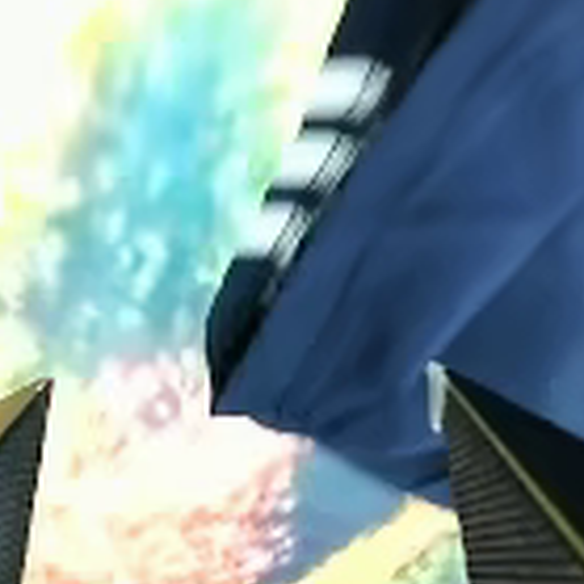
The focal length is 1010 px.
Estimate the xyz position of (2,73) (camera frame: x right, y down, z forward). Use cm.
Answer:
(-6.1, -4.6, 20.7)

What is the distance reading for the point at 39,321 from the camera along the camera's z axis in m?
0.230

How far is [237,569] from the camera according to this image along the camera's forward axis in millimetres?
279

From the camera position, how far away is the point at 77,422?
9.56 inches

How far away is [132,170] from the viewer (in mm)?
226

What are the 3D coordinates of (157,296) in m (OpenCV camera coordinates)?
(-0.032, 0.001, 0.240)

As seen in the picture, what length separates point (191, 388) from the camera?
0.830 ft

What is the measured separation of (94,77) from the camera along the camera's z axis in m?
0.215

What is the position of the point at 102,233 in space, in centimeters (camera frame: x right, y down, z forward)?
(-4.3, -1.3, 22.8)

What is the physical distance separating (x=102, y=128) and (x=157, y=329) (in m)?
0.052

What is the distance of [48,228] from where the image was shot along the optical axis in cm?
22.3

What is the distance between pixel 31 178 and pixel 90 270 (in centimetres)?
2.6

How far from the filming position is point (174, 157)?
0.228 meters

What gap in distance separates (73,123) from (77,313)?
4.5 centimetres

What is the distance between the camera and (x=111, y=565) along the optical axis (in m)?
0.261
